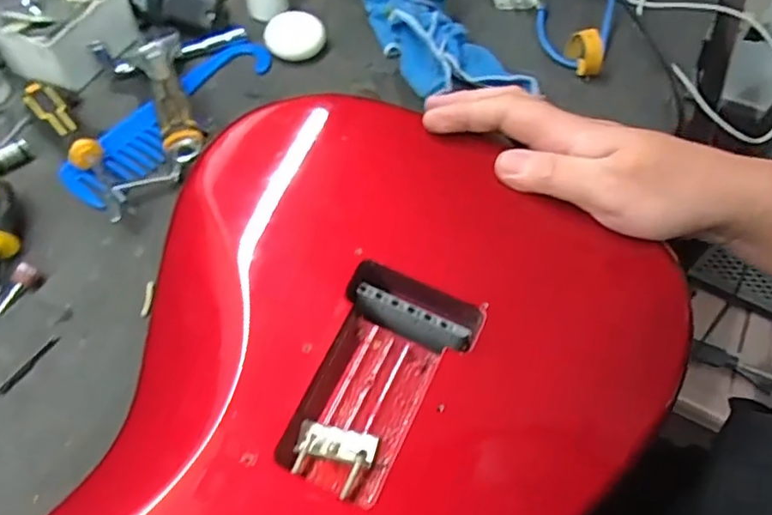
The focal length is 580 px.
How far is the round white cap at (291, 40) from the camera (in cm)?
54.7
